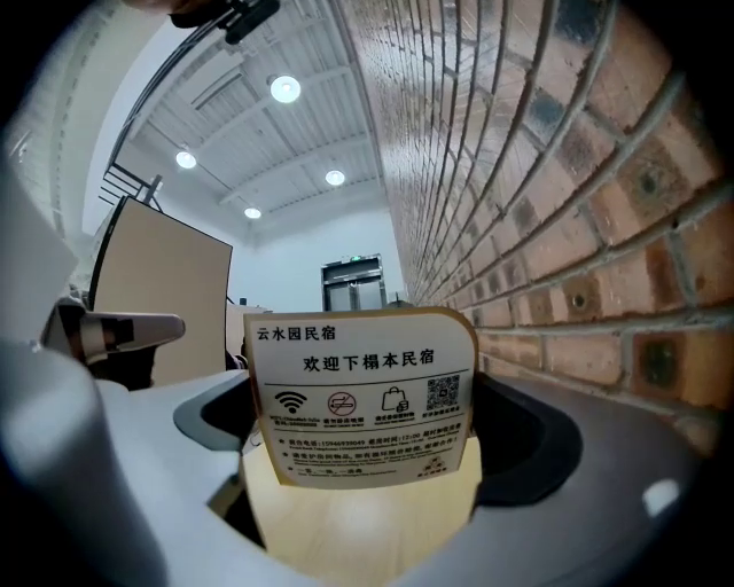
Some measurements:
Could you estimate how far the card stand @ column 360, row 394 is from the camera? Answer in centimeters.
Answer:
8.3 centimeters
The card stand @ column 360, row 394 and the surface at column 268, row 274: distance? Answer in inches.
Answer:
240.6 inches
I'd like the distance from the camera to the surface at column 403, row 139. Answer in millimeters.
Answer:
738 millimeters
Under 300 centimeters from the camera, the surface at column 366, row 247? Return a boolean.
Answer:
false
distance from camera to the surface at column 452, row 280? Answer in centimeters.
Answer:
53.7 centimeters
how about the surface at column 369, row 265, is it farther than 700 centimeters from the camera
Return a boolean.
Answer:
false
